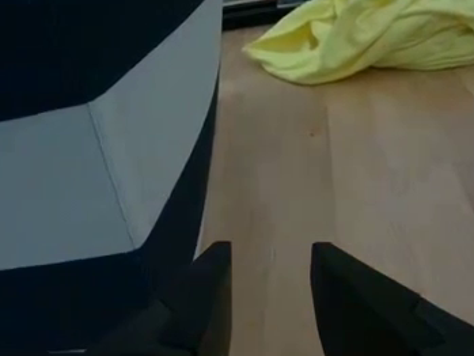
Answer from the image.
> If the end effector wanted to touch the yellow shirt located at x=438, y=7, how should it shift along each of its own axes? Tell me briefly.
Shift 18.6 centimetres right, 7.6 centimetres up and 36.9 centimetres forward.
